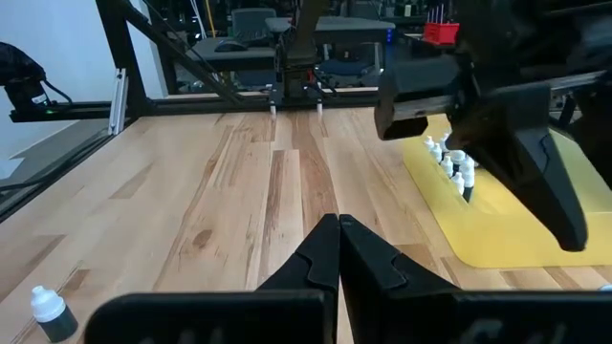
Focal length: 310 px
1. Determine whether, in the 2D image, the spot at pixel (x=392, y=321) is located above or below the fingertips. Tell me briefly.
The spot at pixel (x=392, y=321) appears below the fingertips in the 2D image.
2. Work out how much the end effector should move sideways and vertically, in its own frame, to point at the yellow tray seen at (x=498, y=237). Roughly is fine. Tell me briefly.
It's 0.15 metres to the right and 0.09 metres down.
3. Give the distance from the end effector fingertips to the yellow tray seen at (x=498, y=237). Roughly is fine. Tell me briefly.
Looks like 0.23 metres.
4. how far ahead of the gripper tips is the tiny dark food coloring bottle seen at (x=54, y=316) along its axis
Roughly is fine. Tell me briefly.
0.08 metres forward.
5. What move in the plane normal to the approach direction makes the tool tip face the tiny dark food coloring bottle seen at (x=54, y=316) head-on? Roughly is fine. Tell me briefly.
Correction is 0.20 metres to the left and 0.12 metres down.
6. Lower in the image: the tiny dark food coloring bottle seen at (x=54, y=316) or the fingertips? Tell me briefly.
In the image, the tiny dark food coloring bottle seen at (x=54, y=316) appears lower than the fingertips.
